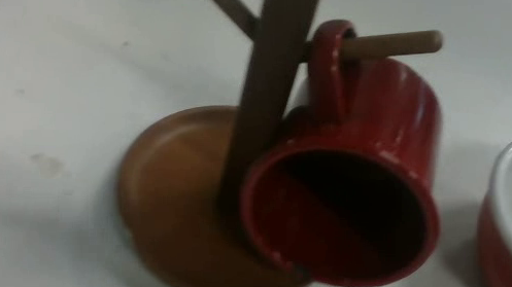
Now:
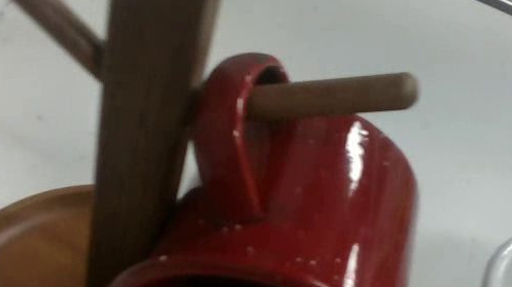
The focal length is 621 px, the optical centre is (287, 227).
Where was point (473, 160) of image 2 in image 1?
[501, 83]
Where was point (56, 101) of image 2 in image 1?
[176, 43]
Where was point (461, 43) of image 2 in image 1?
out of view
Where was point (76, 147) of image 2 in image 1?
[194, 79]
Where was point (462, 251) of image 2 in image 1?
[486, 155]
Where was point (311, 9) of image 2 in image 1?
out of view
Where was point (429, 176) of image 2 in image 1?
[463, 96]
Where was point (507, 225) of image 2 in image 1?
out of view
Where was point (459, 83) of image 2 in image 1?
[495, 16]
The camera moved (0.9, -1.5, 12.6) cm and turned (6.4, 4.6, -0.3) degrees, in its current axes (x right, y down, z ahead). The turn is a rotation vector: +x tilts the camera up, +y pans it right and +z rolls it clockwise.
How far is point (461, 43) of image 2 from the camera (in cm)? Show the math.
Match in image 1: out of view, so can't triangulate
Estimated depth ≈ 56.6 cm
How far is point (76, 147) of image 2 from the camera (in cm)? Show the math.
Match in image 1: (194, 79)
Lens distortion: small
With the camera's turn undone = (194, 79) rotated by (-6.4, -4.6, 0.3) degrees = (145, 148)
Disparity in x = 145 - 76 = 69 px
Pixels from centre = 145 - 287 = -142 px
Depth = (focal length * move right - pixels from centre * move ahead) / disparity = (621 * 0.9 - (-142) * 12.6) / 69 = (558.9 - (-1789.2)) / 69 = 2348.1 / 69 = 34.0 cm
